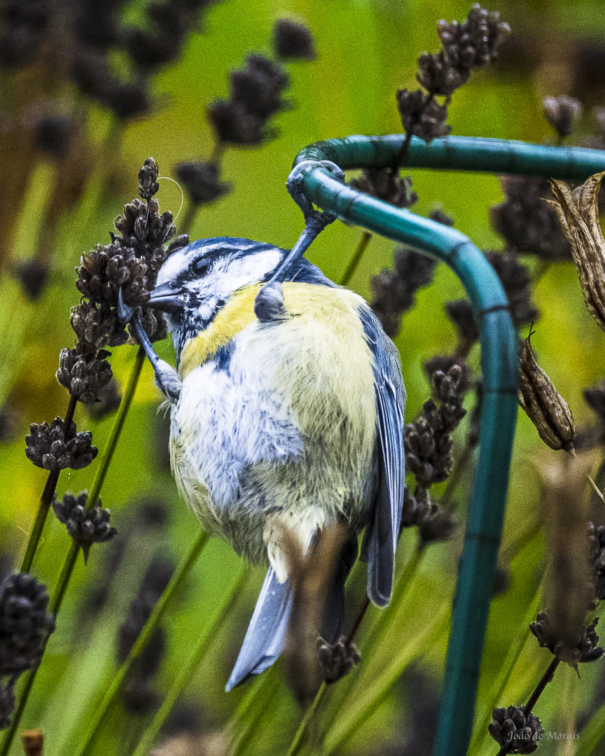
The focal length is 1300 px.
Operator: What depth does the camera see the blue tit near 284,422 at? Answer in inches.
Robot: 10.5in
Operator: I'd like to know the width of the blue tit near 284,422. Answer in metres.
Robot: 0.050m
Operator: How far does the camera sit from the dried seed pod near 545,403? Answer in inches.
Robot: 10.4in
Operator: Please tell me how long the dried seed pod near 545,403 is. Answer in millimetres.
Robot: 24mm
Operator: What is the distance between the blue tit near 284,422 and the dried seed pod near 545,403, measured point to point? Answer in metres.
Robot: 0.053m
